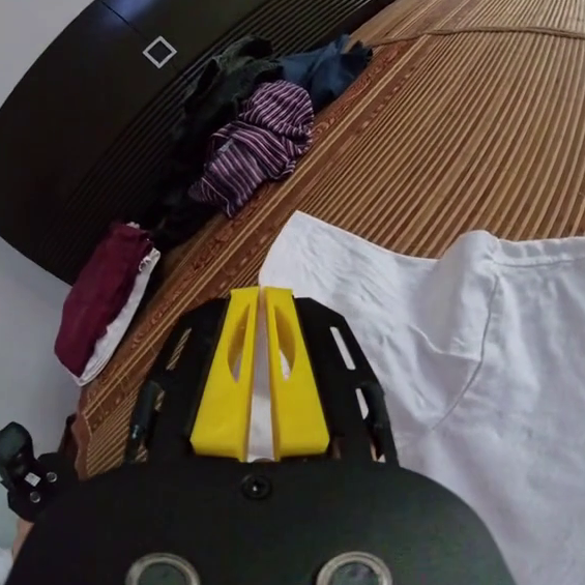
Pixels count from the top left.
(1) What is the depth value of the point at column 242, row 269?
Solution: ~46.1 centimetres.
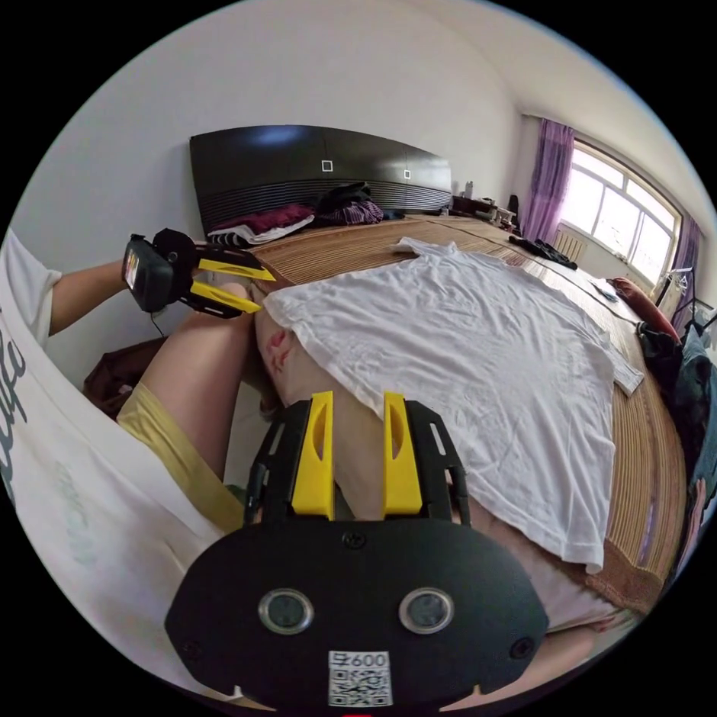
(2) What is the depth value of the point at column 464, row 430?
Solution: ~25.7 centimetres.
